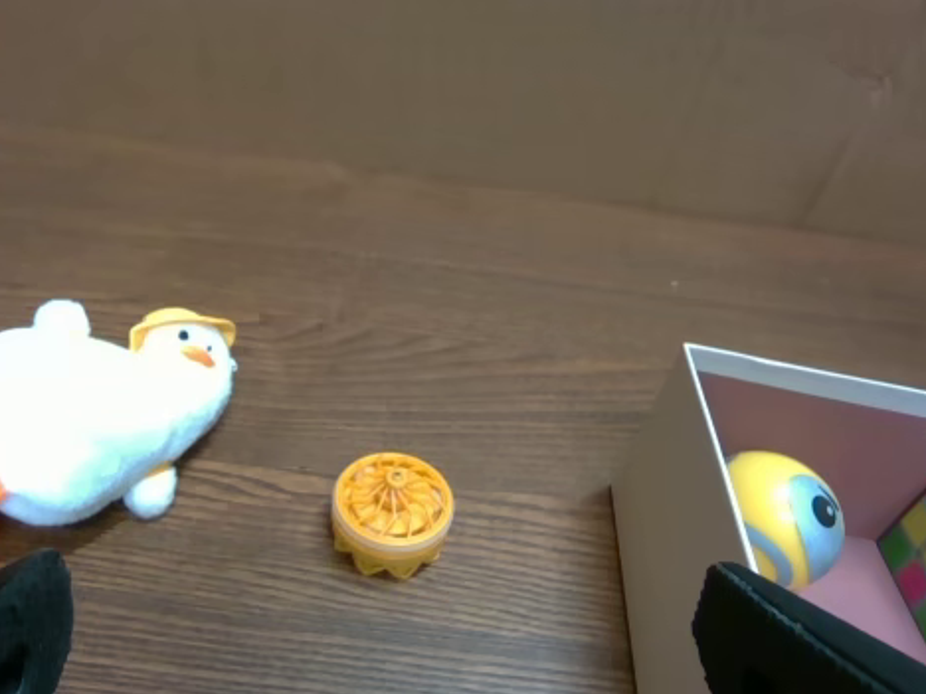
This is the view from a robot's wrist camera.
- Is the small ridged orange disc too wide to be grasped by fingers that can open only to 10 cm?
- no
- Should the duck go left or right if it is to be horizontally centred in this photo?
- right
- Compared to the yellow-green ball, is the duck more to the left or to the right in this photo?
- left
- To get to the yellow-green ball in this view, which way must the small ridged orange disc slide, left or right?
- right
